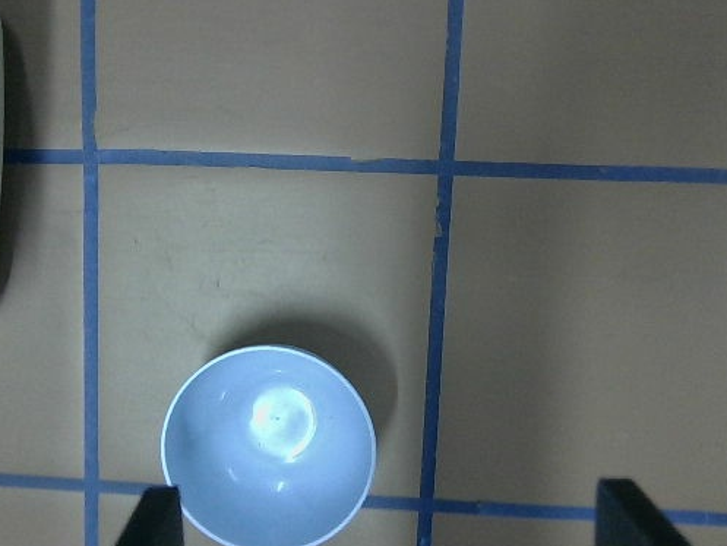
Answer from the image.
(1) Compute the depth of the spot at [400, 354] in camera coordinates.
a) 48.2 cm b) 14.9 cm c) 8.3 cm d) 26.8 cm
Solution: a) 48.2 cm
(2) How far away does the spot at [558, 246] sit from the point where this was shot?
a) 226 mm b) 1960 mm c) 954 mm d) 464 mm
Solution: d) 464 mm
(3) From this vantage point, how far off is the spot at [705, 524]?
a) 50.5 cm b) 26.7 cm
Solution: a) 50.5 cm
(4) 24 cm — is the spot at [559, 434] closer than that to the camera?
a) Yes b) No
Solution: b) No
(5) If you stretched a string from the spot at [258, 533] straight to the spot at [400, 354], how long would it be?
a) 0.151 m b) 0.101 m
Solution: a) 0.151 m
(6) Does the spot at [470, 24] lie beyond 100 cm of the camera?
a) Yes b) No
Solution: b) No
